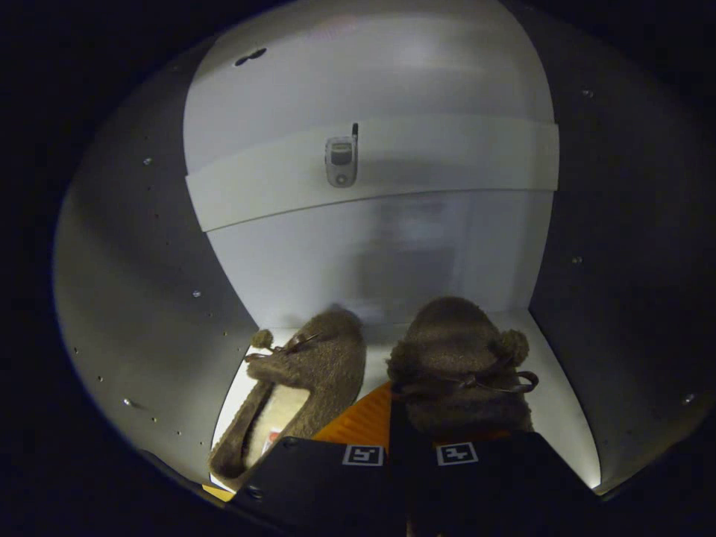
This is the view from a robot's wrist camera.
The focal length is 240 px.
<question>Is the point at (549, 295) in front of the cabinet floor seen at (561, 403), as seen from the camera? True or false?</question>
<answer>False</answer>
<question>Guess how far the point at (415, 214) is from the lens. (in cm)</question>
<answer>The depth is 19.1 cm.</answer>
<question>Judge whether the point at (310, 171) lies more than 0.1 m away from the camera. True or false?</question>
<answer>True</answer>
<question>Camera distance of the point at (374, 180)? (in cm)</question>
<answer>About 17.9 cm.</answer>
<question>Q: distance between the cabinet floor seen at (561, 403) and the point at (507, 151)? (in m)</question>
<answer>About 0.259 m apart.</answer>
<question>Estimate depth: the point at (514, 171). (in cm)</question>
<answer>I'd estimate 15.2 cm.</answer>
